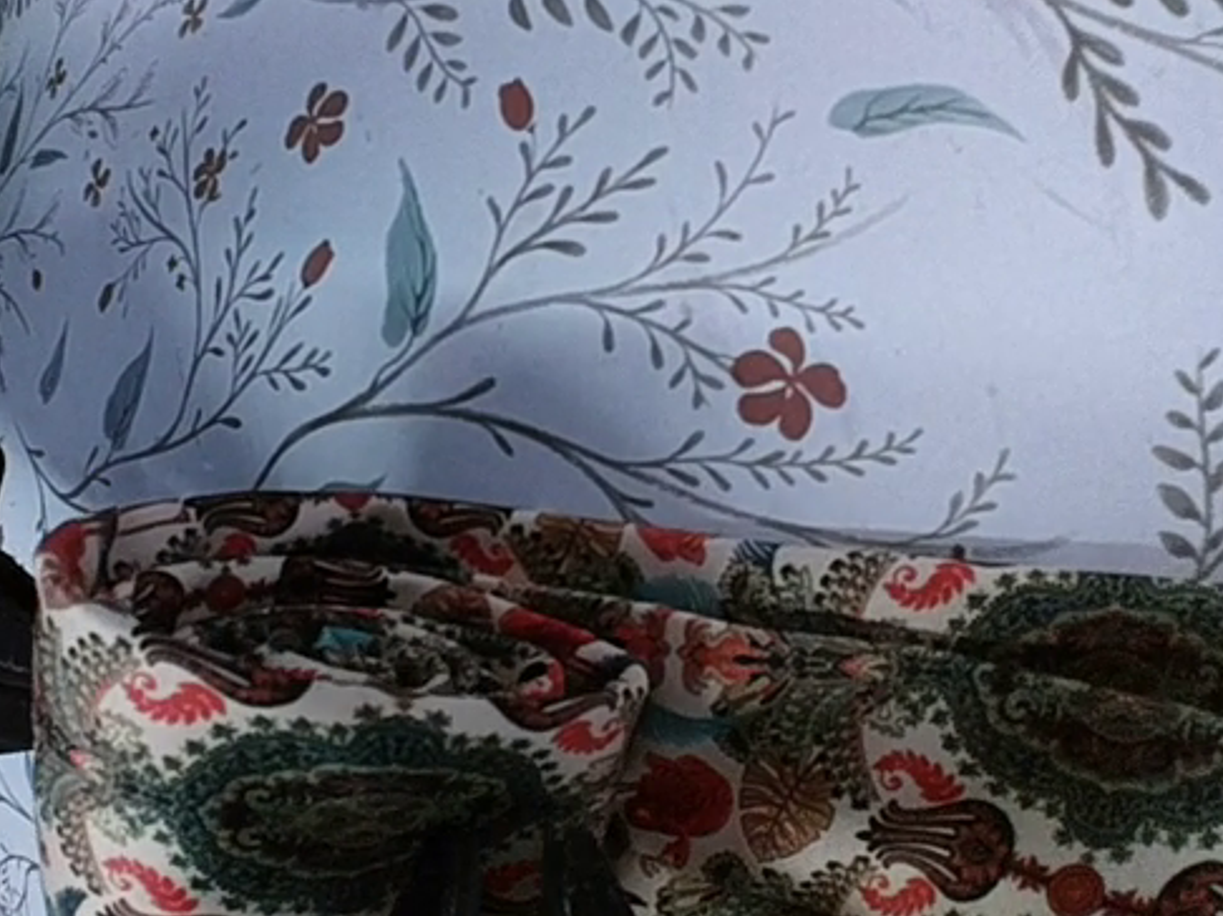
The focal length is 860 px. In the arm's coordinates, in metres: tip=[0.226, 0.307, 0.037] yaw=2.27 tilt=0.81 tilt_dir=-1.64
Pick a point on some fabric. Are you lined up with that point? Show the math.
Fabric: pixel (914, 793)
Going straight down, the gripper lands at: (508, 860)
Gap right in the picture ≈ 0.044 m
Gap up in the picture ≈ 0.009 m
Picture right, in the arm's axes = (cos(yaw), sin(yaw)) = (cos(2.27), sin(2.27)) = (-0.644, 0.765)
Picture up, in the arm's axes = (-sin(yaw), cos(yaw)) = (-0.765, -0.644)
Move = gap right * picture right + gap up * picture up = 0.044 * (-0.644, 0.765) + 0.009 * (-0.765, -0.644) = (-0.035, 0.028) m
Goal = tip + move = (0.226, 0.307) + (-0.035, 0.028) = (0.191, 0.335) m
Distance to move = sqrt((-0.035)^2 + 0.028^2) = 0.045 m
Lined up (within 0.02 m)? 0.045 >= 0.02, so no
